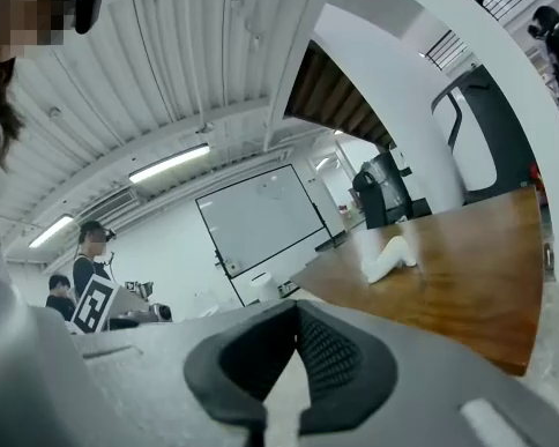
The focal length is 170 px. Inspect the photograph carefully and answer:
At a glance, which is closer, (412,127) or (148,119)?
(412,127)

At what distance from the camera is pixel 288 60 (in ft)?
4.964

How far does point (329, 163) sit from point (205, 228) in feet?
11.176

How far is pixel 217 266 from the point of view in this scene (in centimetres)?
325.4

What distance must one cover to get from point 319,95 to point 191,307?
4.293m

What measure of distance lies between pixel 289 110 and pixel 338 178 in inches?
94.51

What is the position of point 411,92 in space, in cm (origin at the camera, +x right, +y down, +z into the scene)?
(125.3, -126.0, 114.3)

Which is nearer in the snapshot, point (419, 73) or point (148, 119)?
point (419, 73)

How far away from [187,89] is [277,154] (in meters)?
2.265

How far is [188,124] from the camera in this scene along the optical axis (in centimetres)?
197.3

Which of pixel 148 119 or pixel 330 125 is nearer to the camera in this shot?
pixel 148 119

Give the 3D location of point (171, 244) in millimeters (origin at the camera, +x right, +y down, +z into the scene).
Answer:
(-2099, 417, 3152)

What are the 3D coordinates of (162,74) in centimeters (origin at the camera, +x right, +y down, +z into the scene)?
(-124.5, -148.7, 127.0)

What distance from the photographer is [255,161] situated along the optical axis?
3.461 m

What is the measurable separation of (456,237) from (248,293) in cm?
336.7

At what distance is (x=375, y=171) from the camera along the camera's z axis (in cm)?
236.8

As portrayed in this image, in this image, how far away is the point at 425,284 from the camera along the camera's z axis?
0.294 meters

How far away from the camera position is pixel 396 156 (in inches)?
71.98

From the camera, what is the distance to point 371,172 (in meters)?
2.445

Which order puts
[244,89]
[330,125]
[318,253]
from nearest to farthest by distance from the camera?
1. [244,89]
2. [330,125]
3. [318,253]

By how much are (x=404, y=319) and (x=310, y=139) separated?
4357mm

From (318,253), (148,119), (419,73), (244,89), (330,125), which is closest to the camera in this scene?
(419,73)

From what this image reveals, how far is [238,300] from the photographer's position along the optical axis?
3.200 m
